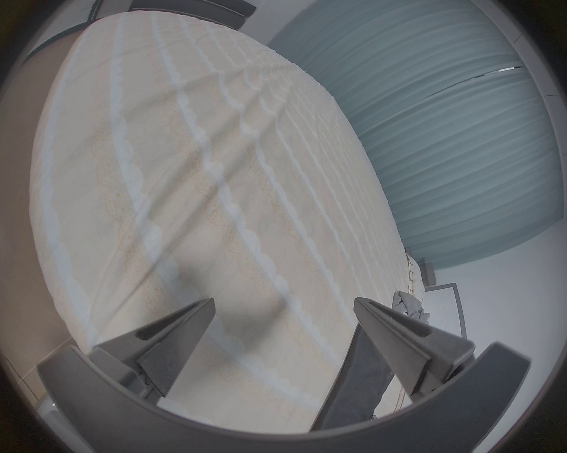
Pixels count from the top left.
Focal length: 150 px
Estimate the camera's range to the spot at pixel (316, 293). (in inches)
7.6 inches.
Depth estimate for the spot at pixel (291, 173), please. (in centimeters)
22.6 centimeters.
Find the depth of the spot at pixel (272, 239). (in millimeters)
167 millimeters.
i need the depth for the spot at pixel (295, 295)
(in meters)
0.167 meters.
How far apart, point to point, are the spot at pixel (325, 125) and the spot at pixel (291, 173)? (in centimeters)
36.4 centimeters.
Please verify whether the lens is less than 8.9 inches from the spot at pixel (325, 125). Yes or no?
No.
